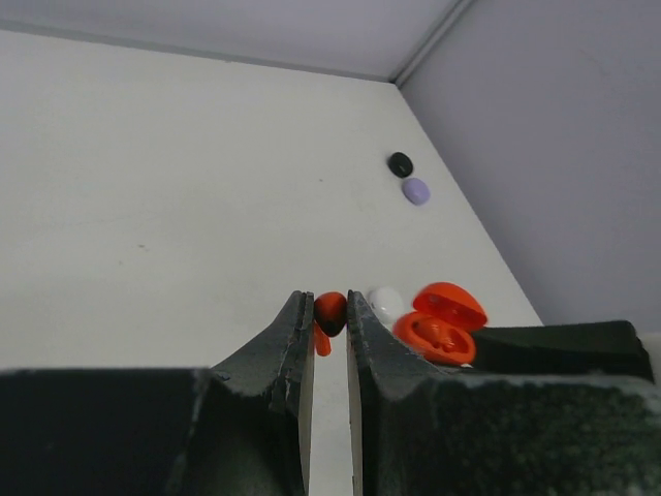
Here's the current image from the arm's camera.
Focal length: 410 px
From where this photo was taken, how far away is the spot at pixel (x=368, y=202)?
Looks like 24.9 inches.
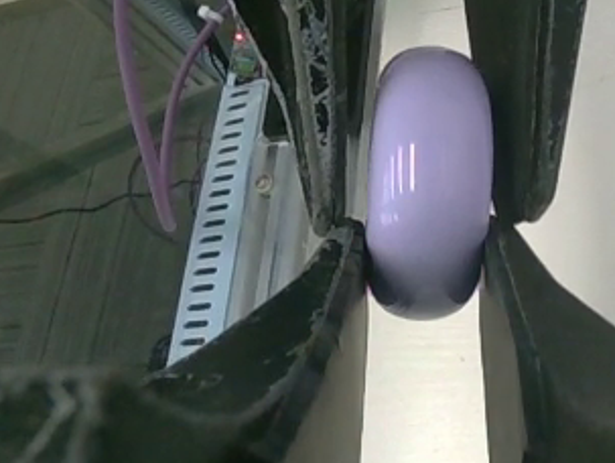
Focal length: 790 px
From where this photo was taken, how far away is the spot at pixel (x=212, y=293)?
Looks like 20.1 inches.
